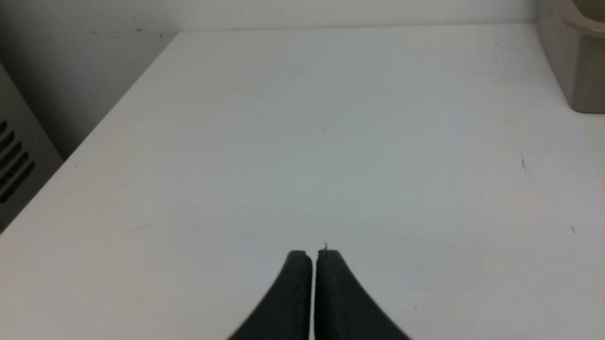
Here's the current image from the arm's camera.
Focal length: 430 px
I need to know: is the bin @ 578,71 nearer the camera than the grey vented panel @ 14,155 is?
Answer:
Yes.
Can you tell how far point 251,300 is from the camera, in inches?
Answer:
About 11 in.
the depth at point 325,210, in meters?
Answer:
About 0.32 m.
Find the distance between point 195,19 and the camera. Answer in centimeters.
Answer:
About 59 cm.
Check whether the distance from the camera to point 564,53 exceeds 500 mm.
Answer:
No.
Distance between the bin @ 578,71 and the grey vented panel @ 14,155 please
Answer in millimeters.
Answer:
About 820 mm.
